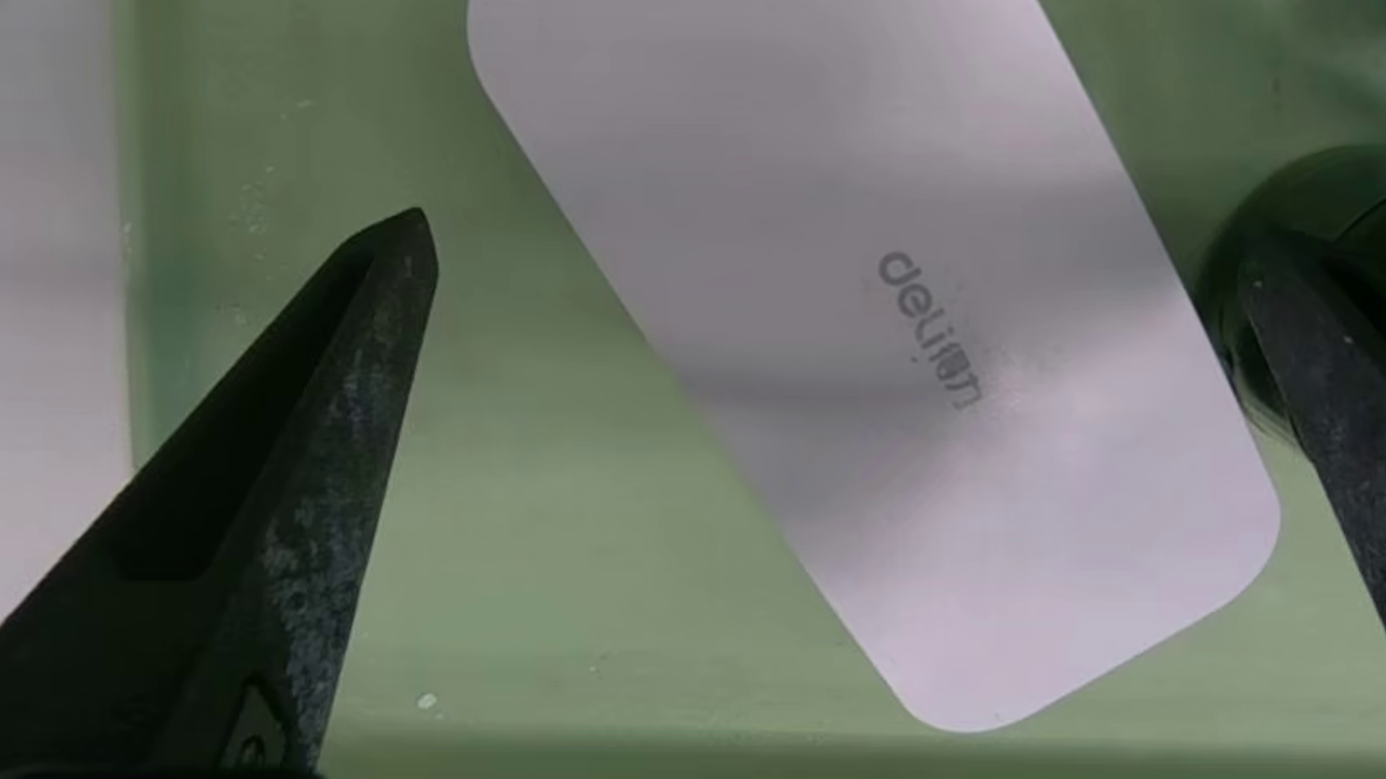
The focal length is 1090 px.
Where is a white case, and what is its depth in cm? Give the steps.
Pixel: (837, 226)
Edge pixels: (679, 379), (1098, 117)
Span in the image = sqrt((1098 - 679)^2 + (379 - 117)^2) = 494 px
True span ≈ 6.0 cm
Depth = focal length * true span / span in the image = 1090 * 6.0 / 494 = 13.2 cm
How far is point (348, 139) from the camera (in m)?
0.15
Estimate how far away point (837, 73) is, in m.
0.13
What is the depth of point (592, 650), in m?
0.18
